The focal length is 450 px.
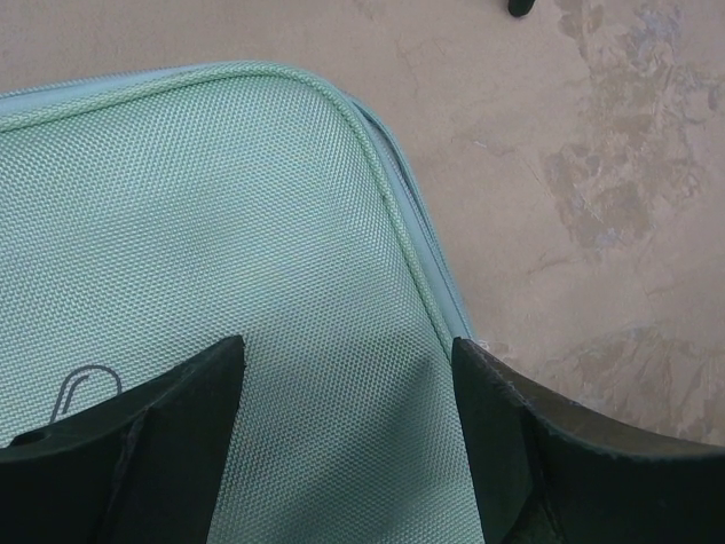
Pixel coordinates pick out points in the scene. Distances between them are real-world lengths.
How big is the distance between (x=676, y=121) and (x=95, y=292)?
0.400 m

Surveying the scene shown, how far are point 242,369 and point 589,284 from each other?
244mm

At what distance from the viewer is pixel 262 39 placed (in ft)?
0.855

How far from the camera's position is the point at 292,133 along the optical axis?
0.503ft

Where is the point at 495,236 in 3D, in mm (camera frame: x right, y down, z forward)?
(84, -22, 279)

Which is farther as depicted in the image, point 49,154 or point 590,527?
point 49,154

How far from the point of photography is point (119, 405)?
9.0 cm

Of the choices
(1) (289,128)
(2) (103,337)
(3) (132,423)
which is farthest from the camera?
(1) (289,128)

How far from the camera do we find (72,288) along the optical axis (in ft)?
0.418

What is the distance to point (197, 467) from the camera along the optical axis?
10.8cm

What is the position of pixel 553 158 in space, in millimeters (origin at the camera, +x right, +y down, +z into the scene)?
(130, -77, 300)

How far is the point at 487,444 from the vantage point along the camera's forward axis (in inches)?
4.18

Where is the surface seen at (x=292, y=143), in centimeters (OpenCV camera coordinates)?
(-2.4, -4.4, 15.2)

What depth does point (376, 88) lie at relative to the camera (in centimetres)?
27.4

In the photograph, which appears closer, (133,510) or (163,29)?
(133,510)

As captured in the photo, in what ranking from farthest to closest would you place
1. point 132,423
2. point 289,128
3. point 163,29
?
point 163,29 > point 289,128 > point 132,423

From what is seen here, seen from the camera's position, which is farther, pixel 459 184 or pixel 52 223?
pixel 459 184

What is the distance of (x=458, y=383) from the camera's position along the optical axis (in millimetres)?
136

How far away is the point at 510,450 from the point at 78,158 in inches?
5.60

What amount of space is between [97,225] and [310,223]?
0.063 meters

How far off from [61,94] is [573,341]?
28.7cm

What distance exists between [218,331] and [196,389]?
2.9 cm

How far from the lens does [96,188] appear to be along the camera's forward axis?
134 mm
